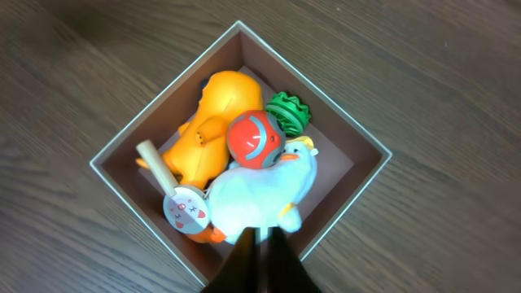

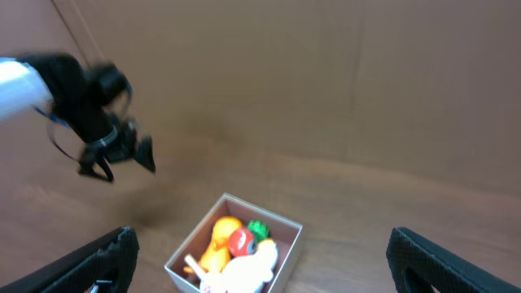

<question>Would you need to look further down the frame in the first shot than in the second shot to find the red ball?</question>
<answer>no</answer>
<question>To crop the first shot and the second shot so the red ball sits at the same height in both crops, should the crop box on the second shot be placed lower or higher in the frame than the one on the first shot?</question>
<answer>lower</answer>
